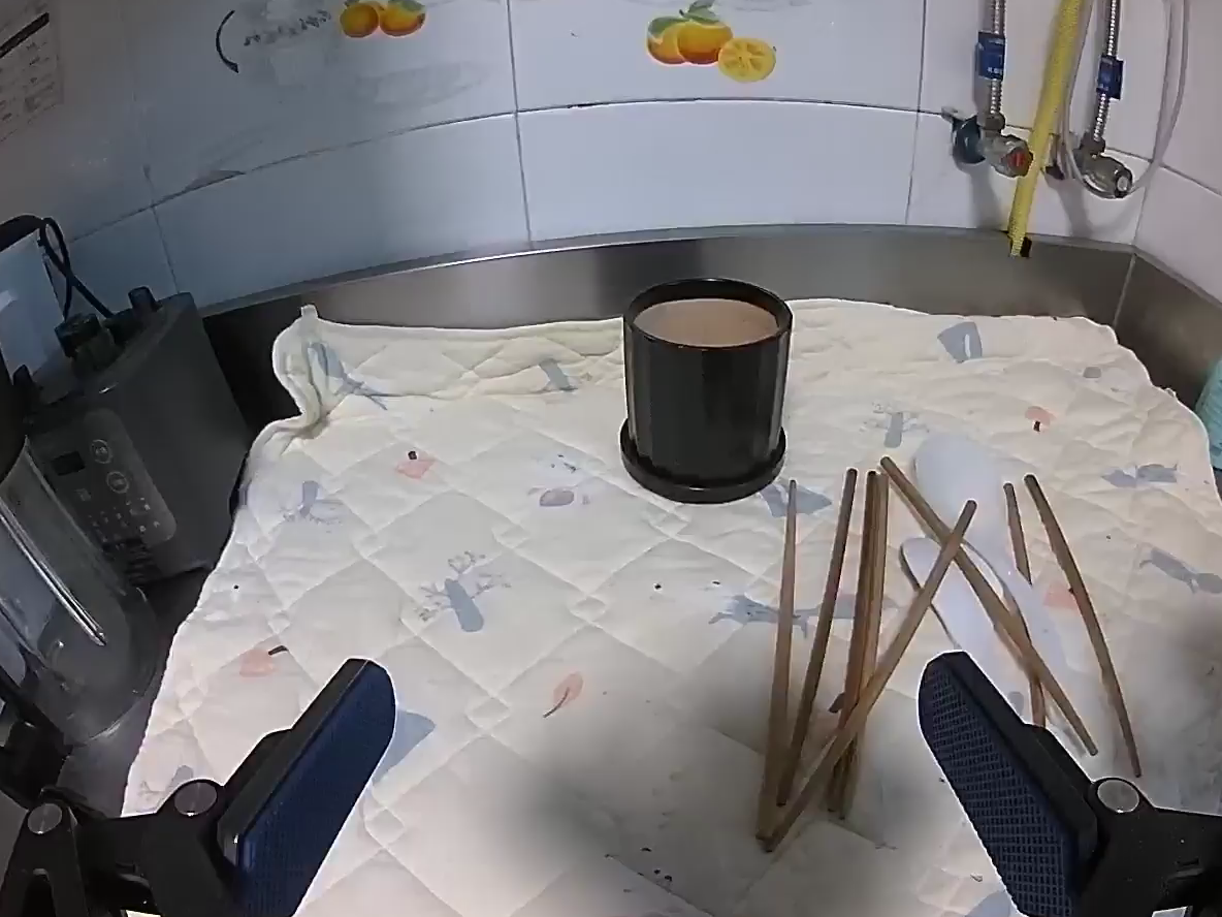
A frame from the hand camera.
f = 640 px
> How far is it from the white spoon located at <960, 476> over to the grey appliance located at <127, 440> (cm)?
Close to 55.1 centimeters.
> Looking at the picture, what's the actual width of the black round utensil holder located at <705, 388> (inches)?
Best guess: 3.8 inches.
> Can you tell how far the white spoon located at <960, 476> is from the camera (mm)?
Around 413 millimeters.
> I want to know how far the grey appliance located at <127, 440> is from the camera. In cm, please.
29.0 centimeters from the camera.
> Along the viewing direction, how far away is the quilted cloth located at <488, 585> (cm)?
I'd say 35.3 centimeters.
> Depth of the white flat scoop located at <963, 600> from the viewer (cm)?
Close to 31.9 centimeters.
